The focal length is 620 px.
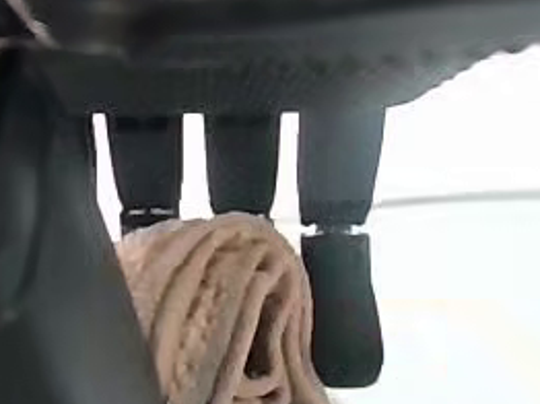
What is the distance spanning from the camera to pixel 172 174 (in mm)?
135

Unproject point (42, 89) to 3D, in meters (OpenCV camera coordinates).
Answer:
(-0.023, -0.011, 0.063)

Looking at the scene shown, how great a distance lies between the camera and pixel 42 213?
5.9cm

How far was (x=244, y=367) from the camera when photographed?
0.102 meters

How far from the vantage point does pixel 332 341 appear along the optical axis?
0.120m

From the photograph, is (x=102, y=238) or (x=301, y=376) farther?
(x=301, y=376)

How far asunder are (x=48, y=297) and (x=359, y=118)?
0.246ft

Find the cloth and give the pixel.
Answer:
(233, 359)

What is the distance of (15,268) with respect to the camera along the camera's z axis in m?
0.056

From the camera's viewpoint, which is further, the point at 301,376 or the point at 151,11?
the point at 301,376

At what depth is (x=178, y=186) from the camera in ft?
0.451

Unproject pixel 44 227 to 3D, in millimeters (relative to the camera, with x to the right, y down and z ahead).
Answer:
(-22, 2, 59)

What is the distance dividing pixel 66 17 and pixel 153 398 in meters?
0.050

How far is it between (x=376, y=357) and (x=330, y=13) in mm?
79

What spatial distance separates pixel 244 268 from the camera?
0.095 m

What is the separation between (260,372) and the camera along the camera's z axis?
101 mm

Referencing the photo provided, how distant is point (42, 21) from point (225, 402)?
0.060m
